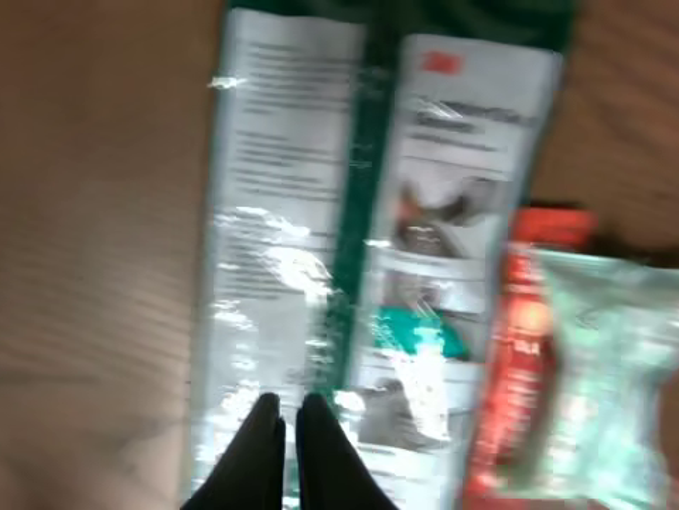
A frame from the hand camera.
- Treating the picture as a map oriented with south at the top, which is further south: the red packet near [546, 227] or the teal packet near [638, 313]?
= the red packet
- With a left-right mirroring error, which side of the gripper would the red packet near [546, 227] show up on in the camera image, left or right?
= left
